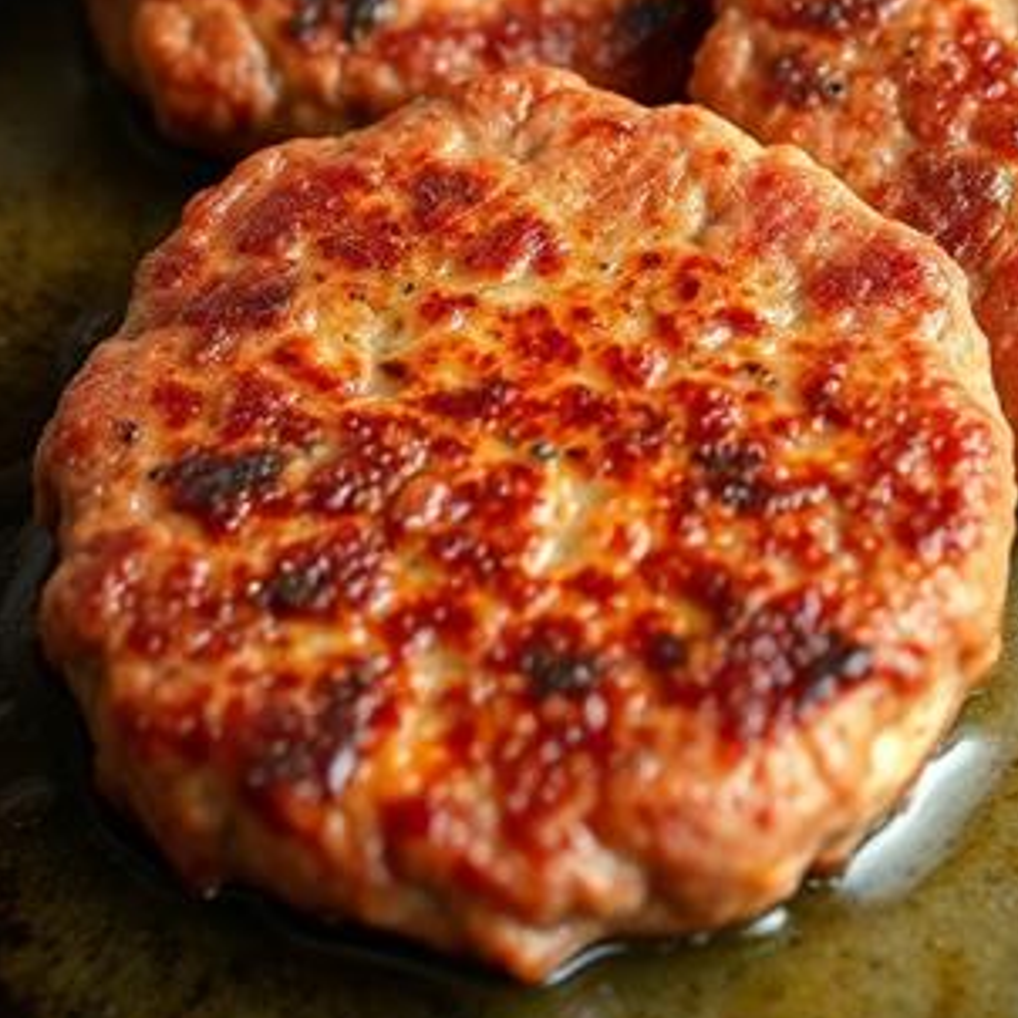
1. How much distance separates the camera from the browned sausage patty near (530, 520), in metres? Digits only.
0.470
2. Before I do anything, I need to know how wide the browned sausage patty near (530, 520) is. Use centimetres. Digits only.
9.0
